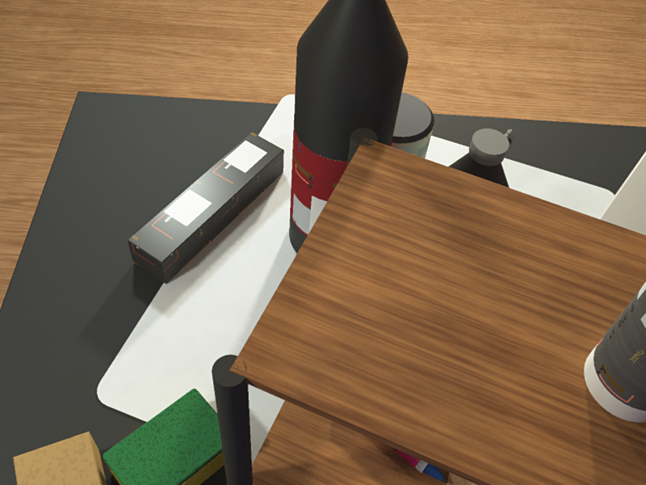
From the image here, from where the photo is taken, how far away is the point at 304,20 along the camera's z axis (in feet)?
7.586

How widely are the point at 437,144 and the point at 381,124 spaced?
0.279 meters

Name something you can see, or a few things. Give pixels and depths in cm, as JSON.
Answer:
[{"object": "sponge", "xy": [170, 446], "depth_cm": 53.7}]

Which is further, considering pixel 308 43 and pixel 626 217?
pixel 626 217

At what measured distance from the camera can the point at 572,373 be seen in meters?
0.400

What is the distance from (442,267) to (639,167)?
47.2 cm

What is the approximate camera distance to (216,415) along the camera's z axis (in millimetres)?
555

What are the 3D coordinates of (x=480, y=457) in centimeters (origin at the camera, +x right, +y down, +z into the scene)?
(8.4, 11.5, 36.6)

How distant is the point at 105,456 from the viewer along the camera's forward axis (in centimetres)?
52.9

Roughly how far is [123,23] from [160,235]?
179.7cm

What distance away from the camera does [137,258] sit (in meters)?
0.670

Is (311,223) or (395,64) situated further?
(311,223)

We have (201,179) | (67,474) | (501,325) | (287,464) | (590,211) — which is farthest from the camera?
(590,211)

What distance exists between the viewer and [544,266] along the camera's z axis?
0.447 m

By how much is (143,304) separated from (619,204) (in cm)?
52.2

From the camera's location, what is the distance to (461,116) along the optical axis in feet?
2.789

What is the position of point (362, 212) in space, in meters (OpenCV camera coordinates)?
(0.027, -0.020, 0.464)

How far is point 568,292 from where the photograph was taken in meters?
0.436
